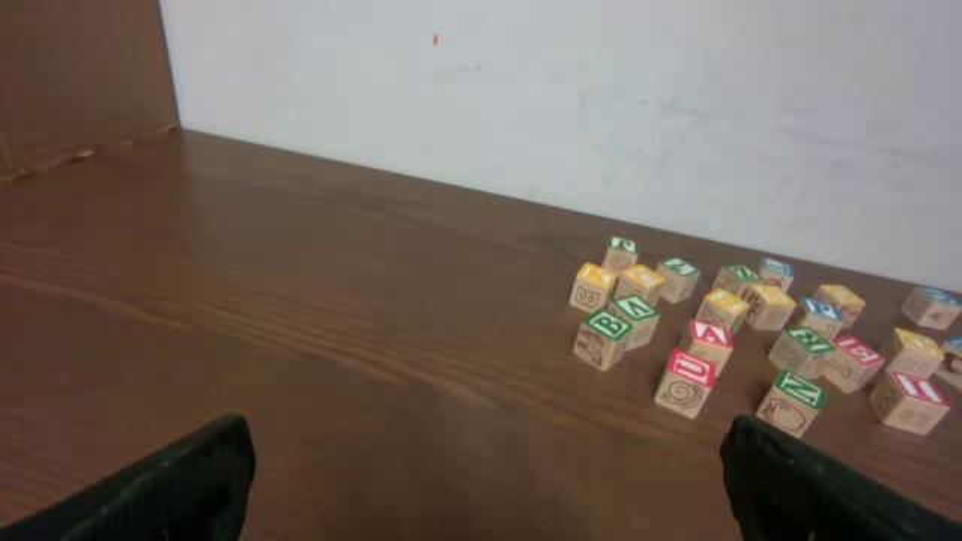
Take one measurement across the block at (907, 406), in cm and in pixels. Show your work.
True size ≈ 3.9 cm
Edge pixels: (901, 429), (916, 379)
Size in pixels = sqrt((916 - 901)^2 + (429 - 379)^2) = 52 px
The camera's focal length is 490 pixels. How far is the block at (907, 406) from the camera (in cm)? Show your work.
Distance from the camera = focal length * true size / size in pixels = 490 * 3.9 / 52 = 36.8 cm
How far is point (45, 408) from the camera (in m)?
0.272
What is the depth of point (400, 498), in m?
0.258
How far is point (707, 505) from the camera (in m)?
0.281
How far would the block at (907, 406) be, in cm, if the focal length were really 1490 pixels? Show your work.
Distance from the camera = focal length * true size / size in pixels = 1490 * 3.9 / 52 = 111.8 cm
